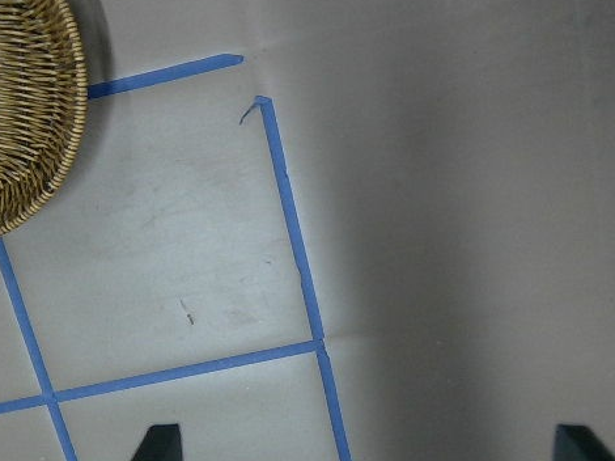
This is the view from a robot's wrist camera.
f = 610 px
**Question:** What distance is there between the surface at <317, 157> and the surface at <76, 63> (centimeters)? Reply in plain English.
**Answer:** The distance from the surface at <317, 157> to the surface at <76, 63> is 19 centimeters.

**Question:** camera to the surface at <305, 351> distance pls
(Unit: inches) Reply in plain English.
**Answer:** The depth of the surface at <305, 351> is 20 inches.

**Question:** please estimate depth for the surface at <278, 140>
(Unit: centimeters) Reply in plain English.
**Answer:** From where the picture was taken, the surface at <278, 140> is about 47 centimeters away.

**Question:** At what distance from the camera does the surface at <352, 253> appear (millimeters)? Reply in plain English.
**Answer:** The surface at <352, 253> appears at a camera distance of 494 millimeters.

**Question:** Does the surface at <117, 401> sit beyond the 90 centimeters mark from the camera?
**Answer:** No

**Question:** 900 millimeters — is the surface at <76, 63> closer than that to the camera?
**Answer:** Yes

